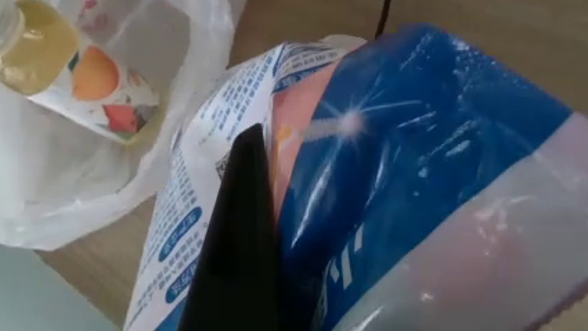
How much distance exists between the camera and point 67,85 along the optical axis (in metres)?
0.30

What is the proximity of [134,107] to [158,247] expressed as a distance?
0.27m

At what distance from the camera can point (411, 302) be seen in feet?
0.22

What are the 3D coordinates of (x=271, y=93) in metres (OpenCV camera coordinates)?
(-0.005, -0.017, 0.104)

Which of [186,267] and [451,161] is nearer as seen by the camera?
[451,161]

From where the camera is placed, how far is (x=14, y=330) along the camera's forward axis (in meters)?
1.23

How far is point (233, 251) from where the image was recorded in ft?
0.27

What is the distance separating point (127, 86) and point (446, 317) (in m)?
0.34

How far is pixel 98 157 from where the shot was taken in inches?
15.65

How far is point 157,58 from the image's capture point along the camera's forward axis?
0.41 metres

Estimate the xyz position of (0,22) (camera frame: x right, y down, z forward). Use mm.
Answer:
(-178, -87, 255)

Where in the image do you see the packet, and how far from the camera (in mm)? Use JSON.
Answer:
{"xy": [424, 215], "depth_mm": 67}

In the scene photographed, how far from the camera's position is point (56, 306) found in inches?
47.89

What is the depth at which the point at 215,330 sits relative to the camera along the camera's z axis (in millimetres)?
74

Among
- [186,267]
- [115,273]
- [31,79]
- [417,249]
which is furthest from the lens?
[115,273]

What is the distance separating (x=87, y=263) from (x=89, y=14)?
0.24 meters
